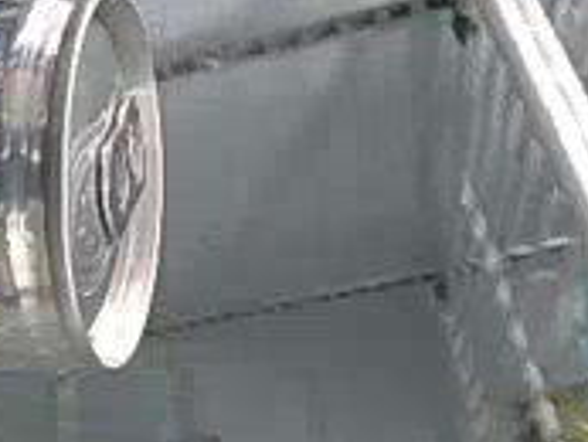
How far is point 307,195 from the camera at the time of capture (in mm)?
402

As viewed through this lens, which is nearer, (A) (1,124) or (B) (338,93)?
(A) (1,124)

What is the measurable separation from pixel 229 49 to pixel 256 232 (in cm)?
16.4

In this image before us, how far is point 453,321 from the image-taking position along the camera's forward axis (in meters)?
0.51

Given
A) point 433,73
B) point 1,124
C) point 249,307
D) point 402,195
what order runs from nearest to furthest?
point 1,124 → point 433,73 → point 402,195 → point 249,307

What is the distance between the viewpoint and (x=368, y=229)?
0.45m

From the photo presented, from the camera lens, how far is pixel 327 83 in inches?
12.44

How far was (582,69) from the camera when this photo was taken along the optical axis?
345mm

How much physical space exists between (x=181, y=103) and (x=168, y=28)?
0.05m

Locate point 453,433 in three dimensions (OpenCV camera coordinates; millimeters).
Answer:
(104, 141, 523)

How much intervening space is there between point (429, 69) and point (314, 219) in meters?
0.13

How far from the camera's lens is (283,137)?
0.35 m

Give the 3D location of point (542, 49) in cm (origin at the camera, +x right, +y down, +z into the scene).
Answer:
(6.8, -4.8, 21.3)

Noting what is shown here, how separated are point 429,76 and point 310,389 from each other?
0.29 metres

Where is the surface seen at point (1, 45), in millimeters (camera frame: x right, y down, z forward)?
(-40, -24, 97)

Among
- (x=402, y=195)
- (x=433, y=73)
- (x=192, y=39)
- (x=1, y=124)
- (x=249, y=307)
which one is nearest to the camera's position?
(x=1, y=124)

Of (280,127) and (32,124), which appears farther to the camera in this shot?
(280,127)

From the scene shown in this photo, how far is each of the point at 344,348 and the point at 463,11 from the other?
12.87 inches

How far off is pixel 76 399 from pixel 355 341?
212mm

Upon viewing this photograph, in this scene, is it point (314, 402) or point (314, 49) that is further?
point (314, 402)

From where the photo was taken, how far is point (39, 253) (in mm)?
95

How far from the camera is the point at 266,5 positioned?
26.9cm

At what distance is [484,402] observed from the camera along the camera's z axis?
0.48m
